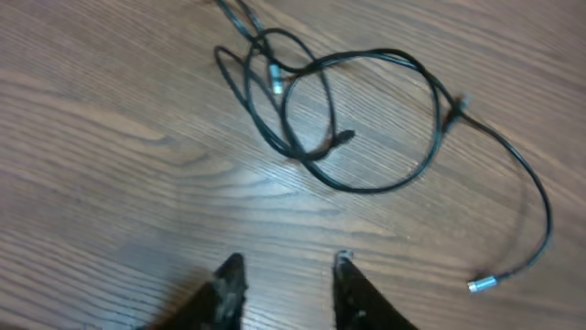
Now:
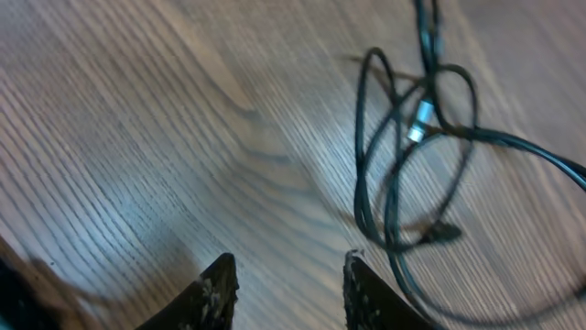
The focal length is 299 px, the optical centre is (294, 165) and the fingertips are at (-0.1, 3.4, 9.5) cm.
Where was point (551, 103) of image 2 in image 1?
[351, 22]
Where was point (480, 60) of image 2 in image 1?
[290, 21]
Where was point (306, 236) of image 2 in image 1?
[252, 197]
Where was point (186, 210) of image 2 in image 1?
[159, 229]
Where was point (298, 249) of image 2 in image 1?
[252, 209]
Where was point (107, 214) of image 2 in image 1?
[105, 267]
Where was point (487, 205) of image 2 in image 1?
[356, 108]
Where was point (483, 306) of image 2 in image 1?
[396, 173]
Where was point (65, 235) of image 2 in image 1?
[81, 300]
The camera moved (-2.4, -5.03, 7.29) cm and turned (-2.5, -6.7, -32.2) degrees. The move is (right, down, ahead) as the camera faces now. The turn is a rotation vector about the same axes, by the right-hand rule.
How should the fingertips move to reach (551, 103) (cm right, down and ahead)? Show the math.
In image 1: (351, 22)
Lens distortion: small
Without the rotation = (351, 22) rotated by (2.5, 6.7, 32.2) degrees = (465, 66)
Disparity in x = 465 − 551 = -86 px
Pixels from centre = 465 − 294 = 171 px
Depth = (focal length × move right − pixels from centre × move ahead) ÷ disparity = (299 × (-2.4) − 171 × 7.29) ÷ (-86) = (-717.6 − 1246.59) ÷ (-86) = -1964.19 ÷ (-86) = 22.8 cm
Right of the camera ≈ 19.9 cm
Down from the camera ≈ -4.8 cm
From the fingertips = (right, down, depth) − fingertips = (19.9, -4.8, 22.8) − (-0.1, 3.4, 9.5) = (20.0, -8.2, 13.3) cm
Between the fingers? no
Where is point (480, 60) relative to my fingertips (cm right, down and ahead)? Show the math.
In image 1: (290, 21)
Lens distortion: small
Without the rotation = (290, 21) rotated by (2.5, 6.7, 32.2) degrees = (408, 33)
Disparity in x = 408 − 480 = -72 px
Pixels from centre = 408 − 294 = 114 px
Depth = (focal length × move right − pixels from centre × move ahead) ÷ disparity = (299 × (-2.4) − 114 × 7.29) ÷ (-72) = (-717.6 − 831.06) ÷ (-72) = -1548.66 ÷ (-72) = 21.5 cm
Right of the camera ≈ 13.6 cm
Down from the camera ≈ -7.6 cm
From the fingertips = (right, down, depth) − fingertips = (13.6, -7.6, 21.5) − (-0.1, 3.4, 9.5) = (13.7, -11.0, 12.0) cm
Between the fingers? no
